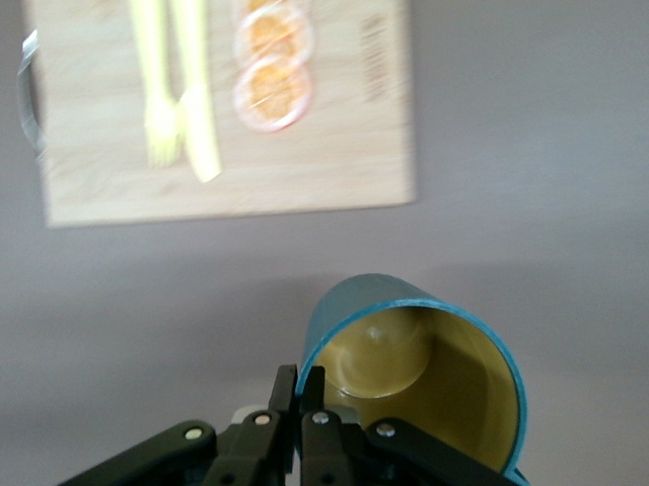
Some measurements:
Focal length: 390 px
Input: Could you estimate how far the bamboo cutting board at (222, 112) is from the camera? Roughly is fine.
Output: 340 mm
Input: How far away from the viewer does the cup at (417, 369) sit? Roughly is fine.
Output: 225 mm
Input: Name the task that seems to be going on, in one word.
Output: Grasping
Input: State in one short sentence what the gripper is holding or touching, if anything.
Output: The gripper is holding the rim of a blue cup with a yellow inside.
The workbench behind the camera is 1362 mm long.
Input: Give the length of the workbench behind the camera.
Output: 1362 mm
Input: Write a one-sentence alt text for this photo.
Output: A black gripper at the rim of a blue and yellow cup, near a board with pictures of cutlery and citrus slices on a grey surface.
